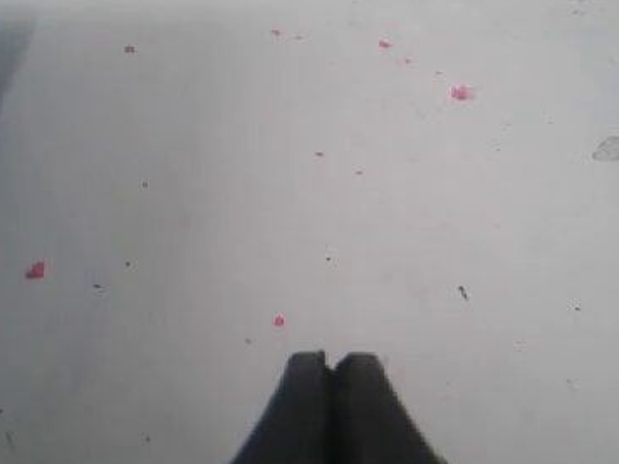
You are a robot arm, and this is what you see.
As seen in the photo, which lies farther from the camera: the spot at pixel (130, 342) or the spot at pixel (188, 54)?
the spot at pixel (188, 54)
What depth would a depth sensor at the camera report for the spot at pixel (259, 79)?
roughly 43.0 centimeters
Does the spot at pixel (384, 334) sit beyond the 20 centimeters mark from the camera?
yes
